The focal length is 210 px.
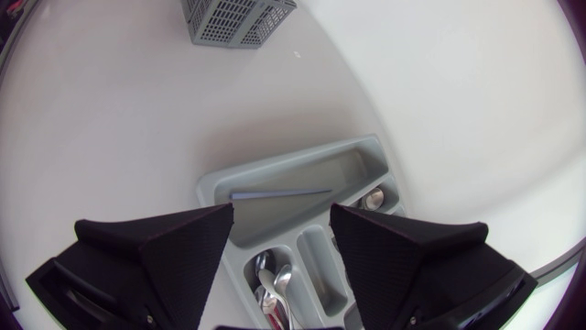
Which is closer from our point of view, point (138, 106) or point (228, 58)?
point (138, 106)

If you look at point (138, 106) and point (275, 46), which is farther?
point (275, 46)

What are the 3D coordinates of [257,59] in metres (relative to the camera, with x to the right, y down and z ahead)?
(-0.050, -0.179, 0.361)

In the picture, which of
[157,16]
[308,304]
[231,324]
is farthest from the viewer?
[157,16]

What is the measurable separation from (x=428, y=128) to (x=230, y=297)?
642 mm

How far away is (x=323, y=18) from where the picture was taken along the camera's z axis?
0.66 meters

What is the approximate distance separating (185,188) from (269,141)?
140 mm

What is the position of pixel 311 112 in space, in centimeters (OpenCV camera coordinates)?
(5.2, -8.1, 39.4)

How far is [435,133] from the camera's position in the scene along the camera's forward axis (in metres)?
0.51

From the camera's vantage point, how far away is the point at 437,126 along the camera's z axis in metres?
0.50

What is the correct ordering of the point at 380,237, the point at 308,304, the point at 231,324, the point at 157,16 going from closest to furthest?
the point at 380,237 < the point at 231,324 < the point at 308,304 < the point at 157,16

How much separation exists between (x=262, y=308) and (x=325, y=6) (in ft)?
2.89

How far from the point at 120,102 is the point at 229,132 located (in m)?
0.15

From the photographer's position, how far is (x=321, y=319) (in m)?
0.19

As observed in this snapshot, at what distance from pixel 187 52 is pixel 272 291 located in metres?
0.34

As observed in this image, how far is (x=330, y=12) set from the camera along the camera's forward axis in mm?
632

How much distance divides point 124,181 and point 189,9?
0.983 ft

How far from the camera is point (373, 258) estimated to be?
66mm

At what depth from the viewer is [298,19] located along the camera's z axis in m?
0.57

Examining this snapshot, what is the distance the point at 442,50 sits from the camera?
0.42 meters

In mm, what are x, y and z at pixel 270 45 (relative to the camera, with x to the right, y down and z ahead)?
(-30, -235, 406)

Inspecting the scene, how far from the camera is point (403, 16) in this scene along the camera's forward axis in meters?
0.47

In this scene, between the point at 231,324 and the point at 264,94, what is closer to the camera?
the point at 231,324
